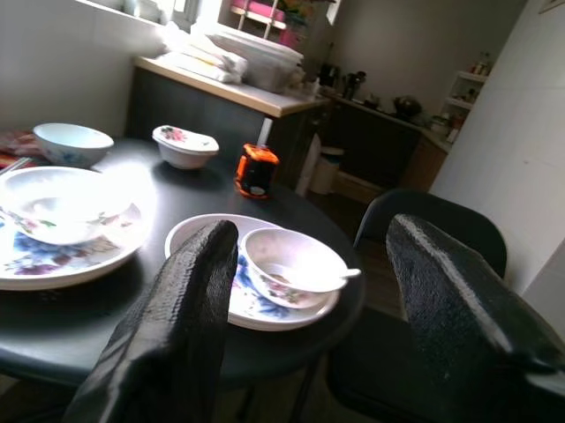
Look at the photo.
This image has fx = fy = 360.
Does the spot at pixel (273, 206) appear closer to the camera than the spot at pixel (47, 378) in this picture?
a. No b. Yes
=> a
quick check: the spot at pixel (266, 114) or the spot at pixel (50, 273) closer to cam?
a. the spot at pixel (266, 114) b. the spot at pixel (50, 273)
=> b
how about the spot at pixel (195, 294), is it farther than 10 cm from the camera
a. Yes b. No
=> b
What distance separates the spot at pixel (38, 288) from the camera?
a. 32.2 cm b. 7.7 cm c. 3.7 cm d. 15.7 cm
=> a
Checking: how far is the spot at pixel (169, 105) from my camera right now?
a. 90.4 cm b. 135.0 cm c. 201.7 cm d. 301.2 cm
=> a
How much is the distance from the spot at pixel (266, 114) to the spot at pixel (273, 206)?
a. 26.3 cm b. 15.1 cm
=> a
